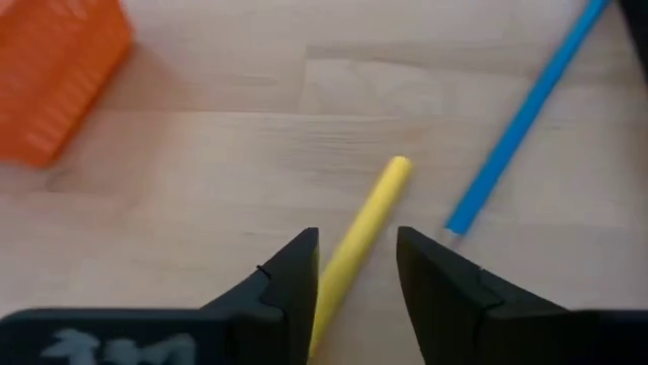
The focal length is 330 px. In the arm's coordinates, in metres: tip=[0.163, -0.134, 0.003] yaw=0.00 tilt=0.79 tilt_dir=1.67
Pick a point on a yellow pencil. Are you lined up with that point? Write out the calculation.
Yellow pencil: at (361, 232)
Spot straight below the gripper: (358, 251)
Gap right in the image: about 0.002 m
Gap up in the image: about 0.007 m
Image right, in the arm's axes = (cos(yaw), sin(yaw)) = (cos(0.00), sin(0.00)) = (1.000, 0.000)
Image up, in the arm's axes = (-sin(yaw), cos(yaw)) = (0.000, 1.000)
Move = gap right * image right + gap up * image up = 0.002 * (1.000, 0.000) + 0.007 * (0.000, 1.000) = (0.002, 0.007) m
New position = tip + move = (0.163, -0.134) + (0.002, 0.007) = (0.165, -0.127) m
Length of the move = sqrt(0.002^2 + 0.007^2) = 0.007 m
Lined up (within 0.02 m)? 0.007 < 0.02, so yes
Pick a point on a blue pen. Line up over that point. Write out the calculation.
Blue pen: at (527, 115)
Spot straight below the gripper: (358, 251)
Gap right in the image: about 0.079 m
Gap up in the image: about 0.061 m
Image right, in the arm's axes = (cos(yaw), sin(yaw)) = (cos(0.00), sin(0.00)) = (1.000, 0.000)
Image up, in the arm's axes = (-sin(yaw), cos(yaw)) = (0.000, 1.000)
Move = gap right * image right + gap up * image up = 0.079 * (1.000, 0.000) + 0.061 * (0.000, 1.000) = (0.079, 0.061) m
New position = tip + move = (0.163, -0.134) + (0.079, 0.061) = (0.242, -0.073) m
Length of the move = sqrt(0.079^2 + 0.061^2) = 0.100 m
Lined up before moving (within 0.02 m)? 0.100 >= 0.02, so no
